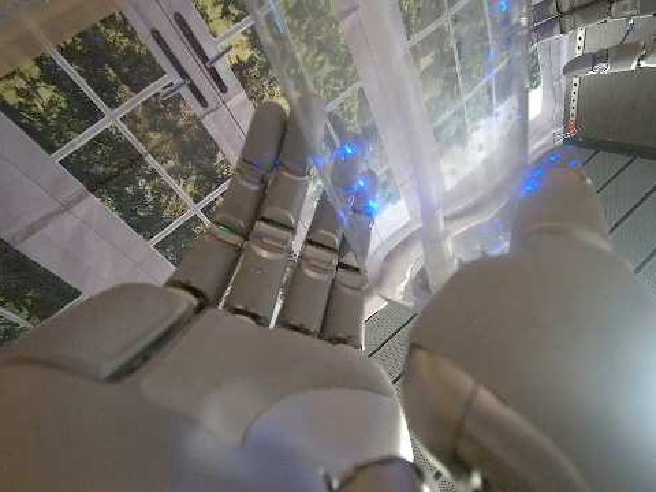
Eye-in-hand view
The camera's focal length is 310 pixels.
distance camera to the surface at 536,114: 96.2 centimeters.
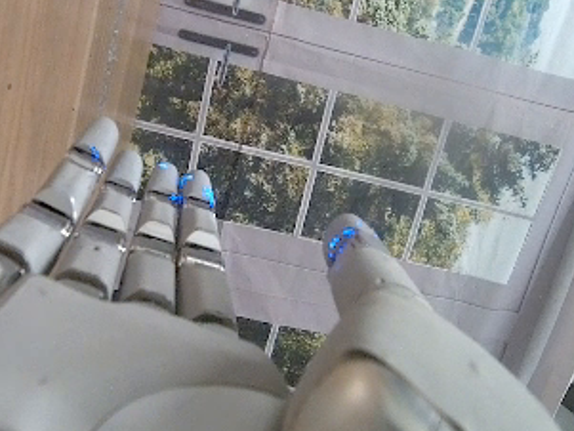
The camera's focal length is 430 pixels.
distance camera to the surface at 136,98: 61.3 centimeters.
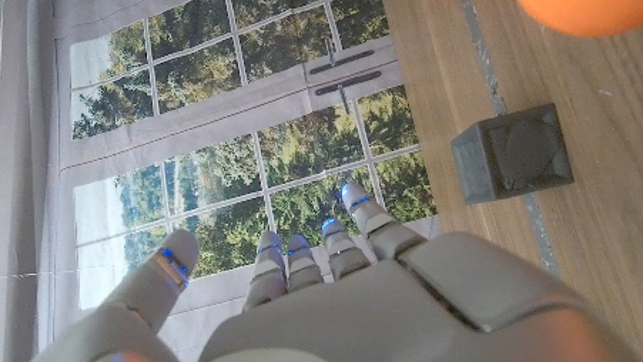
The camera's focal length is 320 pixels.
distance camera to the surface at 508,184: 24.3 centimeters.
